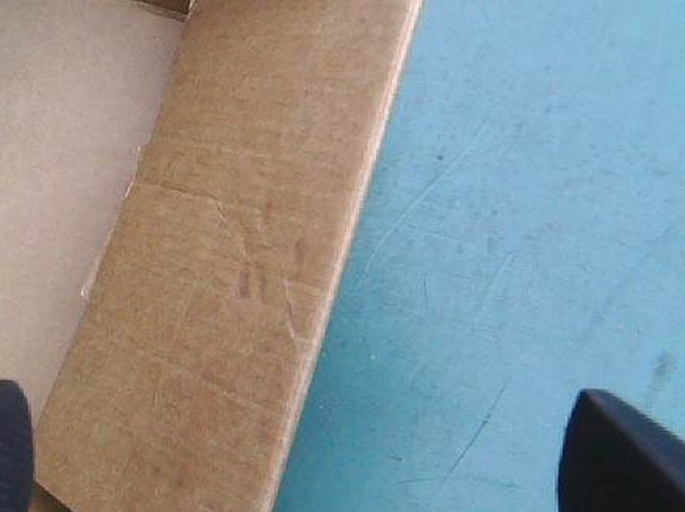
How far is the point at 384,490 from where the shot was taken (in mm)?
307

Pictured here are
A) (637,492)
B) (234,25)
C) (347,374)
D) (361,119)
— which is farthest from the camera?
(347,374)

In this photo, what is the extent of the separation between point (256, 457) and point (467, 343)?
0.446 feet

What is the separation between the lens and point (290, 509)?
0.999 feet

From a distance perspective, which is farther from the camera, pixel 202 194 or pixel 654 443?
pixel 202 194

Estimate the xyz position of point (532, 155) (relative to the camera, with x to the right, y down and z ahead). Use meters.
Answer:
(0.076, -0.041, 0.318)

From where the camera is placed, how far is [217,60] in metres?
0.256

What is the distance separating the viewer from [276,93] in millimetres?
232

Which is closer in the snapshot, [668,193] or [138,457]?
[138,457]

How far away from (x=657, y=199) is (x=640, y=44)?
0.209 feet

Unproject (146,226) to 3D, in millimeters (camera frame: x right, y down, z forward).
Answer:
(-65, -10, 253)

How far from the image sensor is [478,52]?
1.050 ft

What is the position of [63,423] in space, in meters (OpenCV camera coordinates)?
(-0.090, 0.054, 0.248)

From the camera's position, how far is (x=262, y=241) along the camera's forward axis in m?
0.219

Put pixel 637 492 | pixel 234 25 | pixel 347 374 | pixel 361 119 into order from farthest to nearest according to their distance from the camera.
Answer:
pixel 347 374 > pixel 234 25 > pixel 361 119 > pixel 637 492

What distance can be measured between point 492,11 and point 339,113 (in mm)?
137

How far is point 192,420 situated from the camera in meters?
0.214

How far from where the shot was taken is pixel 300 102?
0.225m

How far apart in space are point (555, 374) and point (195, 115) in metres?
0.173

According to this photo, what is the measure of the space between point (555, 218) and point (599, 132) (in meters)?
0.039

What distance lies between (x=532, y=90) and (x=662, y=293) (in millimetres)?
96

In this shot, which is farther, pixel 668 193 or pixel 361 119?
pixel 668 193

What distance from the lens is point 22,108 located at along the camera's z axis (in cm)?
30.8
